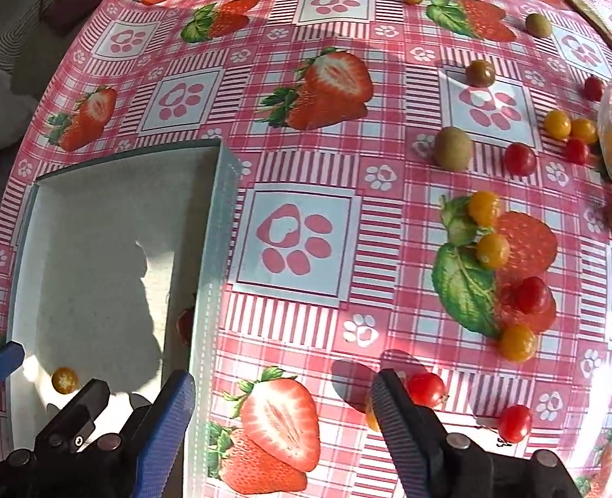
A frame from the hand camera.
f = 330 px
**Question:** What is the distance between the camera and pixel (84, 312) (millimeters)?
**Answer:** 223

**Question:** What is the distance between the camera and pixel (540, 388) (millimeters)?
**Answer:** 149

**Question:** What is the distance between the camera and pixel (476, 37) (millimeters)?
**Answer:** 222

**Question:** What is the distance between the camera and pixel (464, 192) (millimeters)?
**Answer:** 191

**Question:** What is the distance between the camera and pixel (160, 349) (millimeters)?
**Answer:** 201

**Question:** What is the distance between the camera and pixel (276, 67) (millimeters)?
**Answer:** 250

